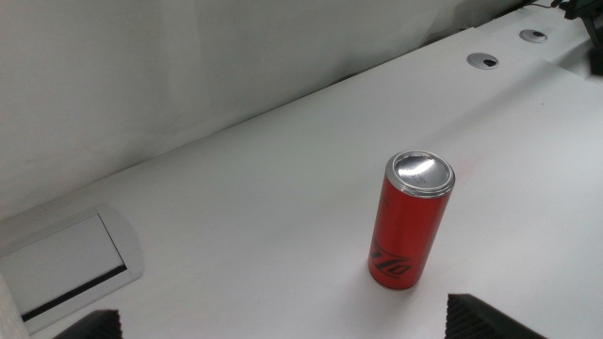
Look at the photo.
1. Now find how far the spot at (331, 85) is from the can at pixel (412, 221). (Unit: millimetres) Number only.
389
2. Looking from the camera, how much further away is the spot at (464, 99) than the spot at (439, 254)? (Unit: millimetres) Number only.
158
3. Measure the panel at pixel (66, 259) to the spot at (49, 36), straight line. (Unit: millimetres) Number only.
224
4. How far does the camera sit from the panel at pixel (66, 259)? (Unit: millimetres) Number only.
448
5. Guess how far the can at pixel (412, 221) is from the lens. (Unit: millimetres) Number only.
332
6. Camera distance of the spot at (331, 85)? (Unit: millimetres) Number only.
677
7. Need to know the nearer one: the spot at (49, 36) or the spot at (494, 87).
spot at (49, 36)
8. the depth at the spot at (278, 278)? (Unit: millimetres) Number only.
429
